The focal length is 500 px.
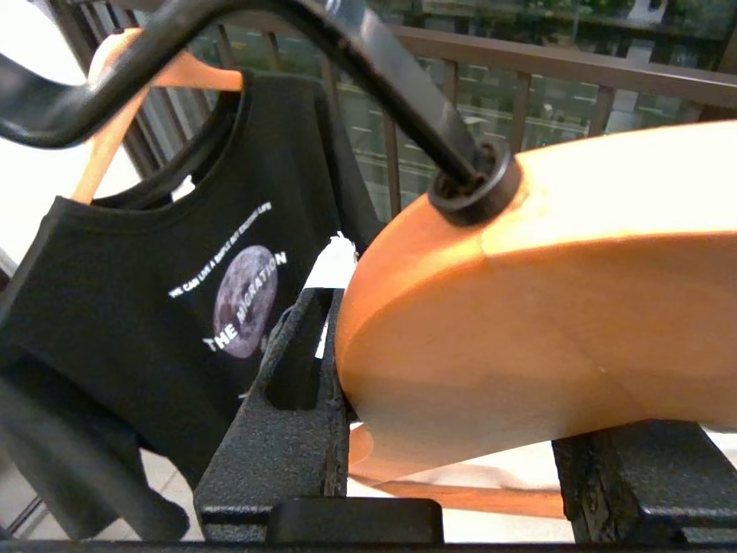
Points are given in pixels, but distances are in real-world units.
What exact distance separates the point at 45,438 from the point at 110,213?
7.08 inches

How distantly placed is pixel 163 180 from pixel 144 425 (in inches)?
8.62

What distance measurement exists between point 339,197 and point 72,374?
1.093ft

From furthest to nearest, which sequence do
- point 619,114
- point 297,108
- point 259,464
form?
point 619,114 > point 297,108 > point 259,464

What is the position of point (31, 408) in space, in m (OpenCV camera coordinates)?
(-0.252, 0.099, 0.386)

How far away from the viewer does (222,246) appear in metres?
0.496

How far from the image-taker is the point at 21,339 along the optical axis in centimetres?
38.1

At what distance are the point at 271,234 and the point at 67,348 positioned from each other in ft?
0.716

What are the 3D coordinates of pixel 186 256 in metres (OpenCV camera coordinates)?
(-0.166, -0.018, 0.468)

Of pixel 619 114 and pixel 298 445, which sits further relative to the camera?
pixel 619 114

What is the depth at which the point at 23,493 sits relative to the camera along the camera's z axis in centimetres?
147.2

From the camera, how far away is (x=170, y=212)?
45.3cm

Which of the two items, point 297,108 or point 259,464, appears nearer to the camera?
point 259,464

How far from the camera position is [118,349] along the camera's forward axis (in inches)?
16.90

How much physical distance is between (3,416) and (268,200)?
28.7 cm

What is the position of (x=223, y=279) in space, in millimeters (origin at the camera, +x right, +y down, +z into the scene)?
(-144, 3, 504)

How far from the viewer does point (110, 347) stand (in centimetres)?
42.5

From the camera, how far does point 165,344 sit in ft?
1.520

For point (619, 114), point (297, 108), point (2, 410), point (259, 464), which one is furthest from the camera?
point (619, 114)

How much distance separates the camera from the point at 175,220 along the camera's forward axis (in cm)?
45.4

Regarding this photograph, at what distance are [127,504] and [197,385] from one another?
114mm

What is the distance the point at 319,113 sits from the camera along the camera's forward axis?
0.561m

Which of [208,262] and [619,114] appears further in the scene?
[619,114]
